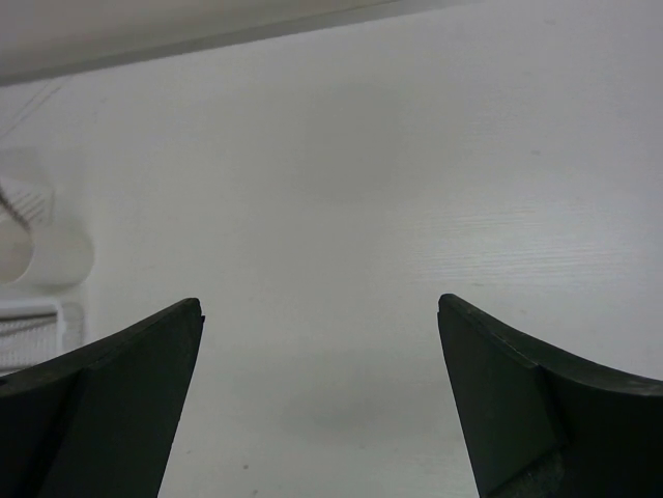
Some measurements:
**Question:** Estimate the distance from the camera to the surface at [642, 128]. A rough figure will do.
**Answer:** 375 mm

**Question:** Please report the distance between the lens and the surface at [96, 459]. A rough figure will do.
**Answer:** 83 mm

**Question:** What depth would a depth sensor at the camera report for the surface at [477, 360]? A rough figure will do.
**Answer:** 108 mm

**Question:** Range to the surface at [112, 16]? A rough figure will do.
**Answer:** 493 mm

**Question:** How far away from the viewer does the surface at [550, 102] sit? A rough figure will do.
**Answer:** 398 mm

